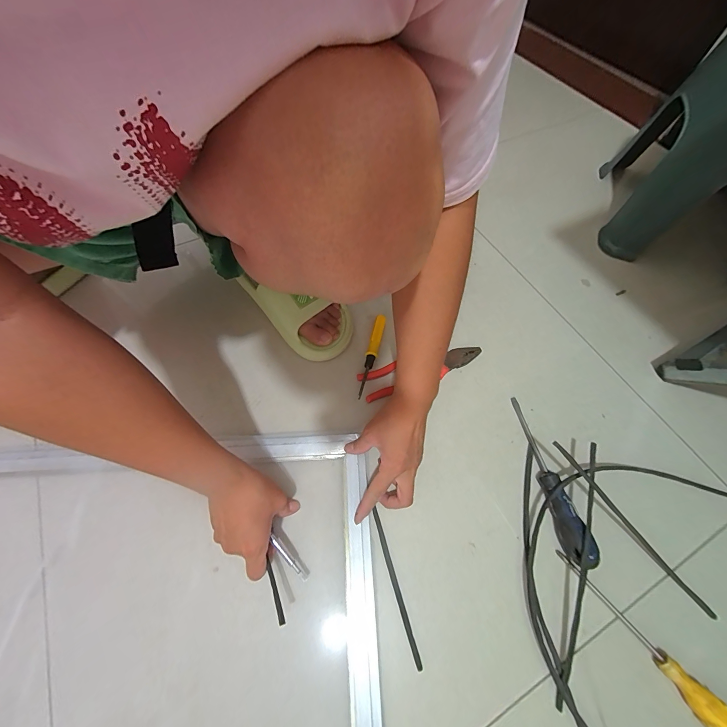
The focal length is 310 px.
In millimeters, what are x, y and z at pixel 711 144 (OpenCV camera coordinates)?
(560, -352, 498)

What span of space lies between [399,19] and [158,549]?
505 mm

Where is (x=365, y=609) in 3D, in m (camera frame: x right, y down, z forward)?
(0.002, 0.273, 0.343)

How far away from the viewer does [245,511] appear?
0.314 metres

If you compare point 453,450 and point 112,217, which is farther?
point 453,450

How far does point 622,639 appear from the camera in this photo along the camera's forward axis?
0.337 meters

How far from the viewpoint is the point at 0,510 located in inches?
15.60

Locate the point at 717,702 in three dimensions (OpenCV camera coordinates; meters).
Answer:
(0.346, 0.332, 0.303)

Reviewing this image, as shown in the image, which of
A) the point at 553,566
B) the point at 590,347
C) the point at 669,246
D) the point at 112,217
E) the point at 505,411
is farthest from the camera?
the point at 669,246

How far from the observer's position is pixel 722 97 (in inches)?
18.58

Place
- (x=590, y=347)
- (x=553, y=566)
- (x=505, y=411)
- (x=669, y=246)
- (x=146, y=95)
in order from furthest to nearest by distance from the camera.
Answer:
(x=669, y=246) > (x=590, y=347) > (x=505, y=411) > (x=553, y=566) > (x=146, y=95)

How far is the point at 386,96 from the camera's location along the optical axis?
0.133 meters

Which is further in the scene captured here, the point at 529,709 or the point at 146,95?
the point at 529,709

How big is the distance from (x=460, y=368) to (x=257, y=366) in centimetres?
31.6

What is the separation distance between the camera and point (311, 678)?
0.319 metres

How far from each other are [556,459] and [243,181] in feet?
1.561

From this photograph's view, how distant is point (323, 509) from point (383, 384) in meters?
0.188

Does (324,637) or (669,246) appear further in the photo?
(669,246)

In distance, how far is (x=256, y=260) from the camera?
0.627 ft

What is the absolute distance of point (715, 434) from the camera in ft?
1.422

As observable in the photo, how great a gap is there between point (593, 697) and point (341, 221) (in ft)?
1.676

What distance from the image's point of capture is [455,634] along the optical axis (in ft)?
1.117

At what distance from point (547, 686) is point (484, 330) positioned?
0.435m
